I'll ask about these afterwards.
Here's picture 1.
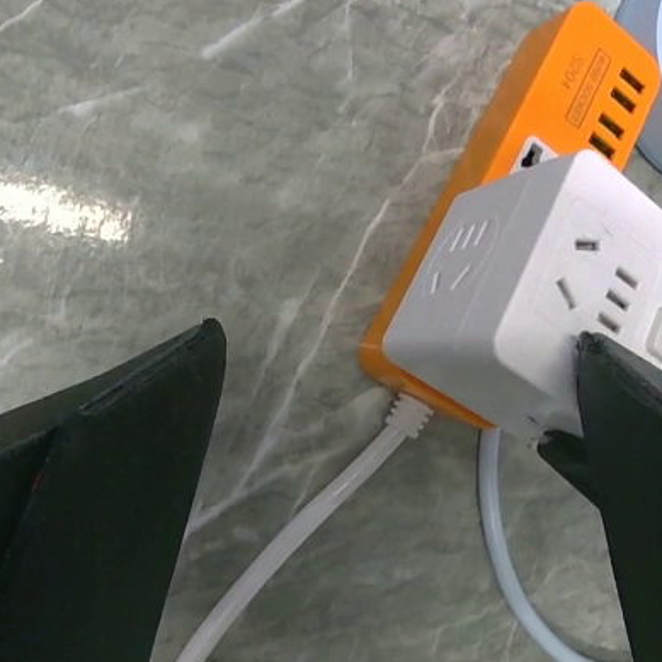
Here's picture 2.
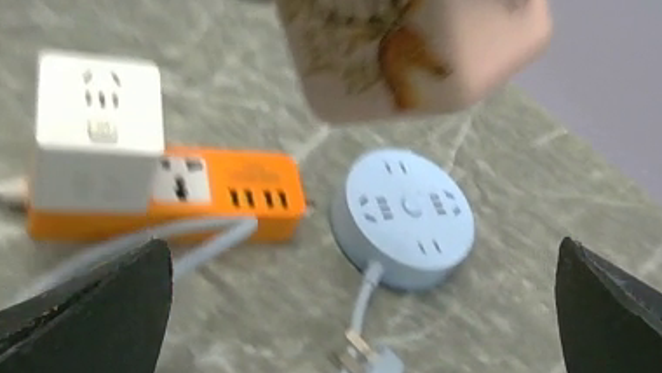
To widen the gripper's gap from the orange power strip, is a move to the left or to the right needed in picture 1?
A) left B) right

A)

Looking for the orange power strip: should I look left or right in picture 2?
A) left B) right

A)

